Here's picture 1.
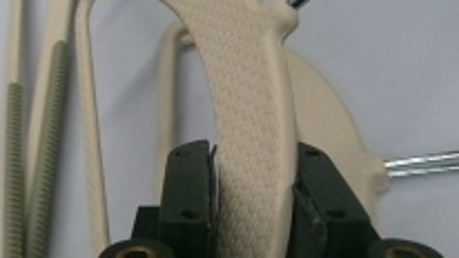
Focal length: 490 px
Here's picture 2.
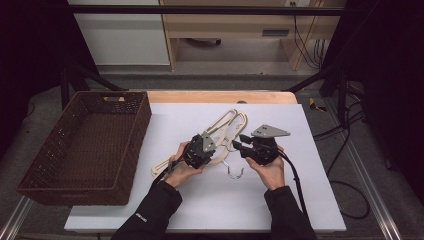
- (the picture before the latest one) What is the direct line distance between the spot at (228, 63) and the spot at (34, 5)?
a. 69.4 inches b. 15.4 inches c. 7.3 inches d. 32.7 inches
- c.
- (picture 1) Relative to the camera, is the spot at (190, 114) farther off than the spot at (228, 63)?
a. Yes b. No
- a.
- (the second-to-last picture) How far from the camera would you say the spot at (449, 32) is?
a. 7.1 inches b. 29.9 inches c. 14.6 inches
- a.
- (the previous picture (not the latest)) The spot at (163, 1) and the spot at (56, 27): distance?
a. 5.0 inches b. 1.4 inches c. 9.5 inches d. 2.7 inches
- a.
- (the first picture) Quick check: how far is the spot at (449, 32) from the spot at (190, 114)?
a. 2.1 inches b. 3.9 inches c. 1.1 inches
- b.
